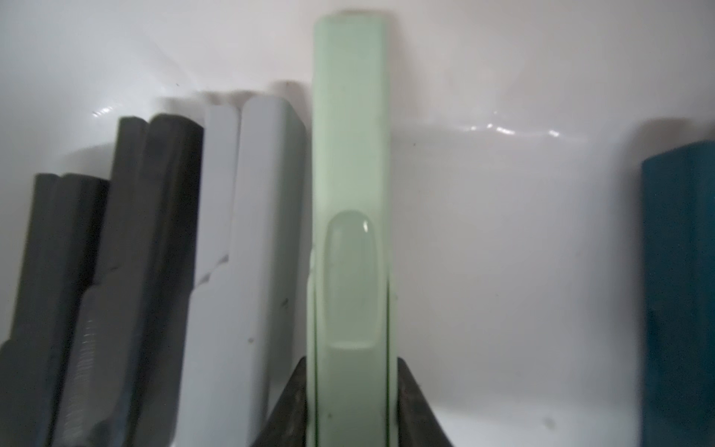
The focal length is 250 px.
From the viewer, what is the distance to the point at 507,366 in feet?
0.324

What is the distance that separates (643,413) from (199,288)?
6.46 inches

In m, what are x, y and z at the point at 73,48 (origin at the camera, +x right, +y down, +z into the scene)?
(-0.102, -0.061, 0.092)

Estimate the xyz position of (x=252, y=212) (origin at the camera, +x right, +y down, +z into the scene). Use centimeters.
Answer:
(-3.5, -0.4, 9.1)

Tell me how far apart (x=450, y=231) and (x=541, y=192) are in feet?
0.125

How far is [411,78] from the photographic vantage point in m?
0.088

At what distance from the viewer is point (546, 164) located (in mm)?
101

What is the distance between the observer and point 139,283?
0.306 feet

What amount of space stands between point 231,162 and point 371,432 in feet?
0.312

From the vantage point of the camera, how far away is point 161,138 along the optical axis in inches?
3.83

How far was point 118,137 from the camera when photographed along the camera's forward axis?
0.336ft

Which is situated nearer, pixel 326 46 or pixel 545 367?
pixel 326 46

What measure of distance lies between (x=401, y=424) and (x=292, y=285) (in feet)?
0.197

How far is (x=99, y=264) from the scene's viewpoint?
0.097 metres

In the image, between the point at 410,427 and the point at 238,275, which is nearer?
the point at 410,427

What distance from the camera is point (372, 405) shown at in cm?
7.0

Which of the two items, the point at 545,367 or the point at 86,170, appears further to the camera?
the point at 86,170
